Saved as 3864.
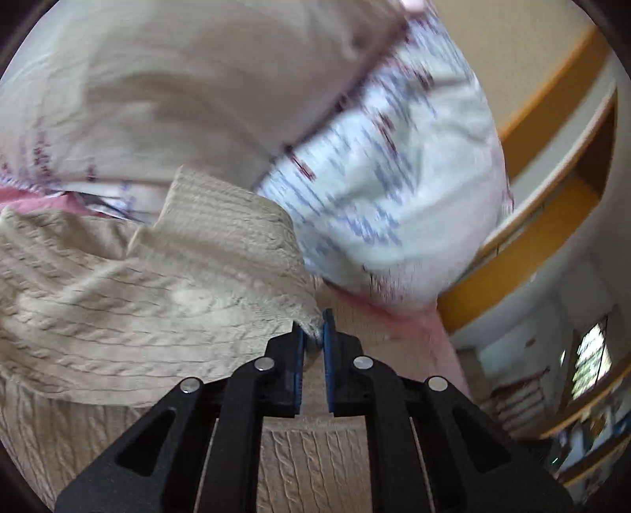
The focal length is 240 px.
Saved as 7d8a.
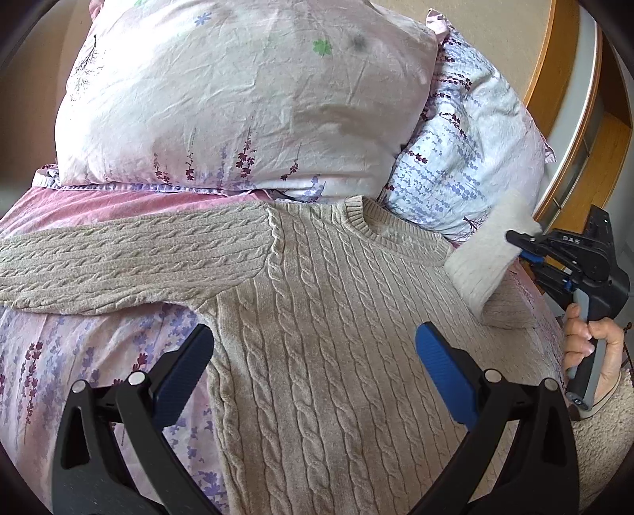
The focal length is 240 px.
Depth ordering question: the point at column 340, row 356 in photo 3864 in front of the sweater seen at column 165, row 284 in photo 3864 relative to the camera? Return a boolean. true
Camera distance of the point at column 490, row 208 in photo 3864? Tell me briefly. Maybe 31.6 cm.
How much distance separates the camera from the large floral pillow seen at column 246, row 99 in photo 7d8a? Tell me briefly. 19.4 cm.
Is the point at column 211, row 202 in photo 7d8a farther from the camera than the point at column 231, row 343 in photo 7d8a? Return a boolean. true
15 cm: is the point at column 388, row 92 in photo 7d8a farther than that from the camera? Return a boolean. true
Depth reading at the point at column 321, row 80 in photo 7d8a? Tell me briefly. About 20.4 cm.
